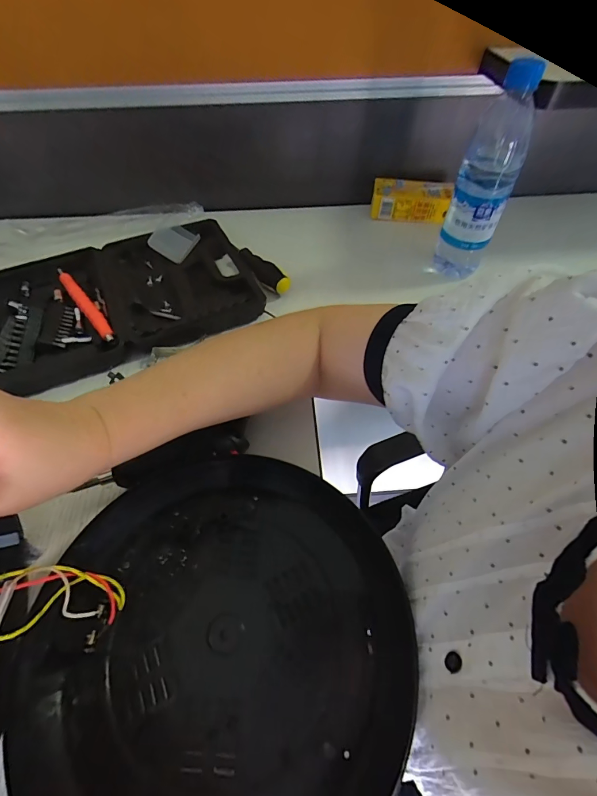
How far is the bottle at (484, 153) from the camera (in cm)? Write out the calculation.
Edge pixels: (538, 57), (444, 275)
Physical size ≈ 27.8 cm
Size in the image = √((538 - 444)² + (275 - 57)²) = 237 px
Focal length ≈ 370 px
Distance = focal length × physical size / size in the image = 370 × 27.8 / 237 = 43.4 cm
